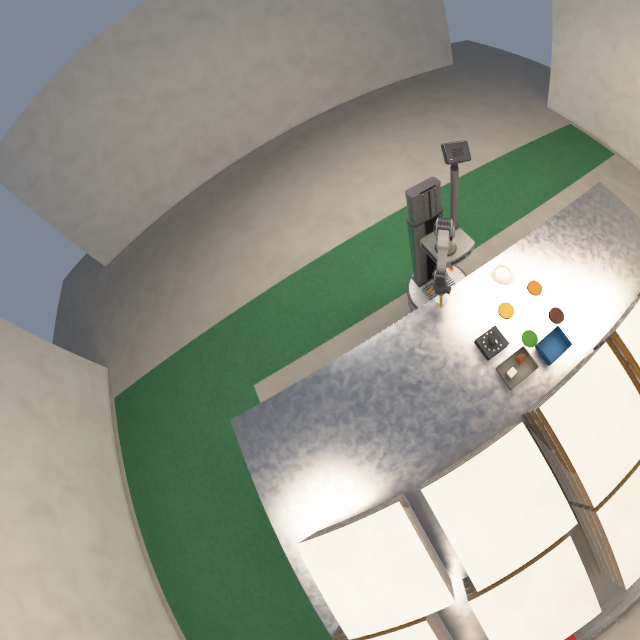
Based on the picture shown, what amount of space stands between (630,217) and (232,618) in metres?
5.252

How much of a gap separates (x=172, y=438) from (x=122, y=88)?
5213 millimetres

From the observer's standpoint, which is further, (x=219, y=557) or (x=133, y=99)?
(x=133, y=99)

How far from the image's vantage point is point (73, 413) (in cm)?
277.4

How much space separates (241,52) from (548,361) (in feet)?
18.597

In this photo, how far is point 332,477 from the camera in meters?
1.522

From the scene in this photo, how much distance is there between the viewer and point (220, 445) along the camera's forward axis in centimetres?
270.2

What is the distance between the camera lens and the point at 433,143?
353.3 centimetres

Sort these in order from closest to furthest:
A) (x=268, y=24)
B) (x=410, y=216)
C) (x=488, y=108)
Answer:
1. (x=410, y=216)
2. (x=268, y=24)
3. (x=488, y=108)

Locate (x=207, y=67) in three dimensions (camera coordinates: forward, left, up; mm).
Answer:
(3338, 1825, 4095)

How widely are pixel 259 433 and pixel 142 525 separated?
263.0cm

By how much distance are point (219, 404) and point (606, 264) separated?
3680mm

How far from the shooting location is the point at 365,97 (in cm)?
471.1

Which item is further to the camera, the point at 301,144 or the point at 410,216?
the point at 301,144

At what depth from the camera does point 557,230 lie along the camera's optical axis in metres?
1.630

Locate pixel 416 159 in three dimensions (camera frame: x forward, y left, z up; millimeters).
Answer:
(3483, -1310, 2179)

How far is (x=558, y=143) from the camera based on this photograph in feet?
9.339

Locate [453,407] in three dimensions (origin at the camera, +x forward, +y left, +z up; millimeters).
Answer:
(1469, -732, -480)

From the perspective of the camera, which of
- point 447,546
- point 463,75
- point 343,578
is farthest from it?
point 463,75

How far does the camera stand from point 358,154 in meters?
3.887

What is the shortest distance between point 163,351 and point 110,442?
1557 millimetres

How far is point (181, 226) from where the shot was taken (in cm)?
462.9

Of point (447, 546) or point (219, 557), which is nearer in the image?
point (447, 546)
